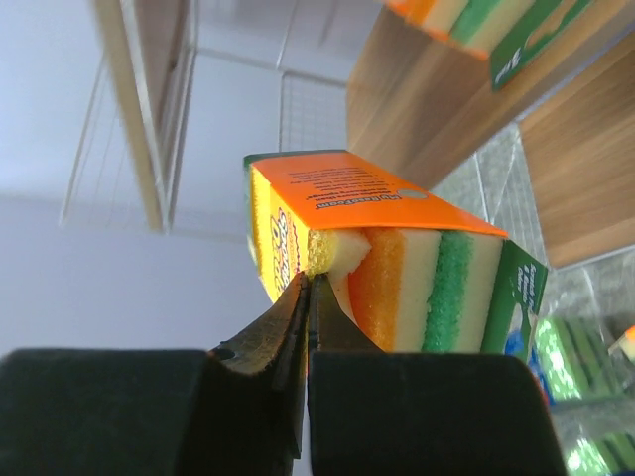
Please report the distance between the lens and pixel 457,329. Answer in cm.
14.5 cm.
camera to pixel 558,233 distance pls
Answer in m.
0.416 m.
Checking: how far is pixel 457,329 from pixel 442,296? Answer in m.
0.016 m.
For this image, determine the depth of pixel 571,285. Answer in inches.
16.2 in.
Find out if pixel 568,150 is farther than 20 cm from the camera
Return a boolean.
True
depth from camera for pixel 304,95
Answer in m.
0.467 m.
